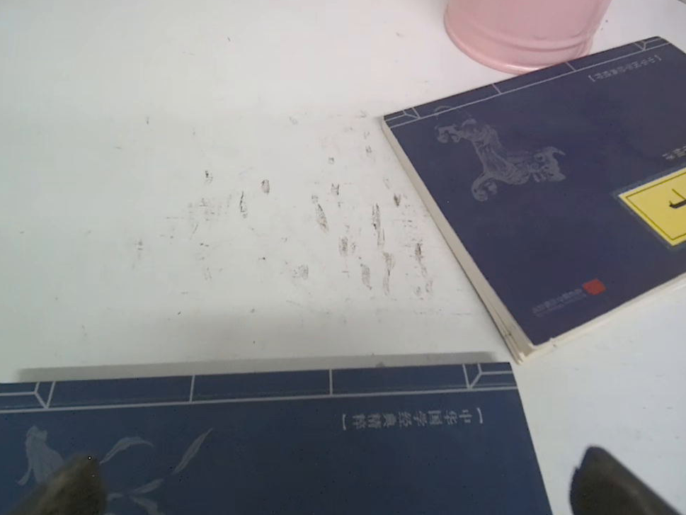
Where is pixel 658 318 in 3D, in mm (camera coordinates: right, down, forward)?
(132, 23, 202)

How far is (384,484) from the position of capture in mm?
161

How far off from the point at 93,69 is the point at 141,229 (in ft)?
0.404

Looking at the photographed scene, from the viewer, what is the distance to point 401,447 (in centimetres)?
16.7

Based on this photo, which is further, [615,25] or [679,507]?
[615,25]

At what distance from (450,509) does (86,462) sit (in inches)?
4.32

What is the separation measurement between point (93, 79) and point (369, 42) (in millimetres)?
169

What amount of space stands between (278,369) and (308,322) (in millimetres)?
21

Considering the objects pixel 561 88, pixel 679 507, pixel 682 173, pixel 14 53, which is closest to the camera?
pixel 679 507

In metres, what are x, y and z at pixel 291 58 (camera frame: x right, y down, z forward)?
(-0.032, -0.115, 0.283)

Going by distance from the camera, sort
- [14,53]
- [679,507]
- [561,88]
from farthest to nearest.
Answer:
[14,53]
[561,88]
[679,507]

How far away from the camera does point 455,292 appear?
0.678 ft

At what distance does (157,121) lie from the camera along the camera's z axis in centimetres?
25.7

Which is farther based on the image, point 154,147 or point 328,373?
point 154,147

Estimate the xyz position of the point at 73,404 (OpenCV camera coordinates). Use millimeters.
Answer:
(-95, 48, 173)

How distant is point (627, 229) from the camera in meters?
0.204

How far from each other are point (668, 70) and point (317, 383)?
0.257 m

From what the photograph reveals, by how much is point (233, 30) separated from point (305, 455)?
24.6cm

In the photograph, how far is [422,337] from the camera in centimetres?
19.7

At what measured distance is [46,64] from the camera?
11.03 inches

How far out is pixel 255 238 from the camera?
220 millimetres

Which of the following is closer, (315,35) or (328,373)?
(328,373)

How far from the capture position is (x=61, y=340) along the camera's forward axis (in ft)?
0.644
